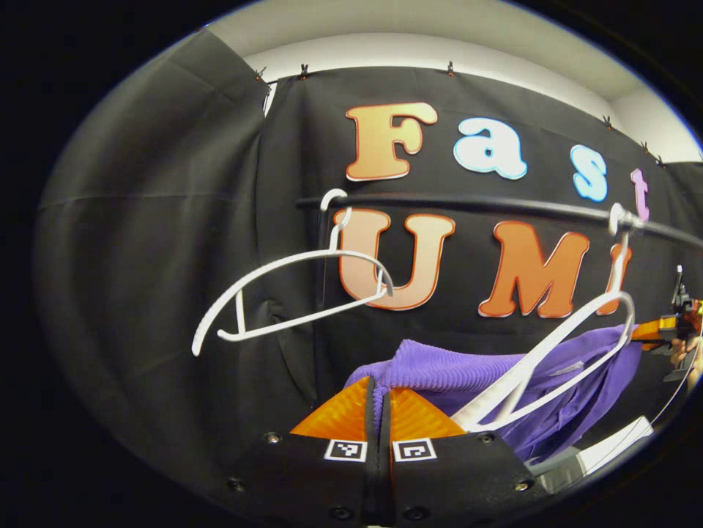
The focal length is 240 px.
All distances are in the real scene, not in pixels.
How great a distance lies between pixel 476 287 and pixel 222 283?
705 millimetres

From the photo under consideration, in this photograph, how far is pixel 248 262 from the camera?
0.698 meters

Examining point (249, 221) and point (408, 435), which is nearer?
point (408, 435)

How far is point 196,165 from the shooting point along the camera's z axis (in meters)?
0.453

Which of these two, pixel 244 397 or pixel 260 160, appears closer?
pixel 244 397

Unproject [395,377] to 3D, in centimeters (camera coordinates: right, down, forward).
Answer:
(2.4, 7.6, 12.2)

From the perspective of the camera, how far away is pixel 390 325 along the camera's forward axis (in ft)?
2.175

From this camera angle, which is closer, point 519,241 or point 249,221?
point 519,241

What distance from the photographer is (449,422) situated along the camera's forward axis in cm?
7.5

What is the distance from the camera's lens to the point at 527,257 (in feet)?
1.714

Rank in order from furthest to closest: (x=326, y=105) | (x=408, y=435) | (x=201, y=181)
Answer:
(x=326, y=105)
(x=201, y=181)
(x=408, y=435)

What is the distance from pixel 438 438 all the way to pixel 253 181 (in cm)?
84.2

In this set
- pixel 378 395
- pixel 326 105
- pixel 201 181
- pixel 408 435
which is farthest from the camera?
pixel 326 105

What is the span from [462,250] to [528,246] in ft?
0.669

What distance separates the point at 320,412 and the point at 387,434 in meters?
0.036

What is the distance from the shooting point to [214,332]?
527 millimetres

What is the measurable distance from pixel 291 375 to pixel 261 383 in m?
0.182

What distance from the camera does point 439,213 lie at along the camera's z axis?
567 mm

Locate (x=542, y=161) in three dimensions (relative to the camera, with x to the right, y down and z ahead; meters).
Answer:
(0.570, -0.368, 0.473)

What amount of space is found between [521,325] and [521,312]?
0.182ft

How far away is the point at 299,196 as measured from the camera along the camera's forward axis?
0.725 meters

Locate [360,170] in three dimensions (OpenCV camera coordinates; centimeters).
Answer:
(1.9, -29.8, 61.1)

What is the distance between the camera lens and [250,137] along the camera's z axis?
0.651m
